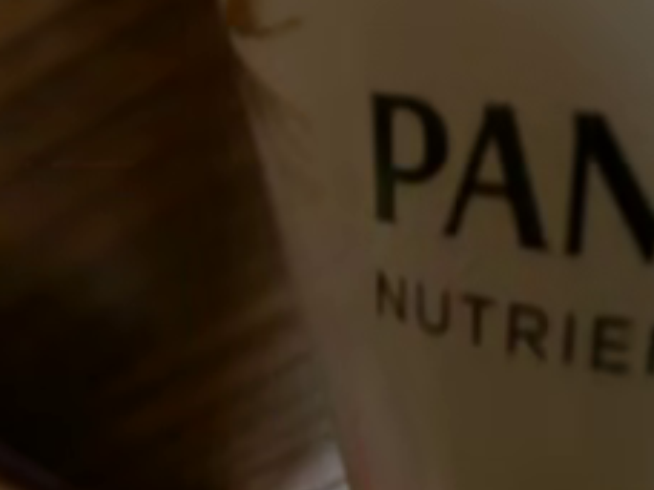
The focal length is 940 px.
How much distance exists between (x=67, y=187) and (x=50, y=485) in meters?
0.049

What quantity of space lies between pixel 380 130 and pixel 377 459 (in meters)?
0.020

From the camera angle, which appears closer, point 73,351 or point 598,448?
point 598,448

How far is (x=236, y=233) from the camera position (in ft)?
0.552

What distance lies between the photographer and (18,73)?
6.10 inches

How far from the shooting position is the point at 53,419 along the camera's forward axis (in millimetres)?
171

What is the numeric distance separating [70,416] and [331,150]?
0.133 metres

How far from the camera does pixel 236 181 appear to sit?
166 mm

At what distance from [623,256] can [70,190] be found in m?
0.131

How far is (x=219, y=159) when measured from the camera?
6.46 inches

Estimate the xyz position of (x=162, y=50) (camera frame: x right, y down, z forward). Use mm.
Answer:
(-24, -30, 158)

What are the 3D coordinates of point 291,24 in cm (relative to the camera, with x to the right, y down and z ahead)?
(-0.1, -1.1, 5.1)

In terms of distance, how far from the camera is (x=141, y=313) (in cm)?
16.9

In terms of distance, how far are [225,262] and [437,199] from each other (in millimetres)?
125

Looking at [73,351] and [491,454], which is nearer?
[491,454]

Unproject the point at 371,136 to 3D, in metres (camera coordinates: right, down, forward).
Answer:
(0.002, -0.005, 0.048)

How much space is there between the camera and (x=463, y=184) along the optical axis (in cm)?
4.5

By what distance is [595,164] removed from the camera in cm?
4.1

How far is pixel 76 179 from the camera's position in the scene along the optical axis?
16.1cm
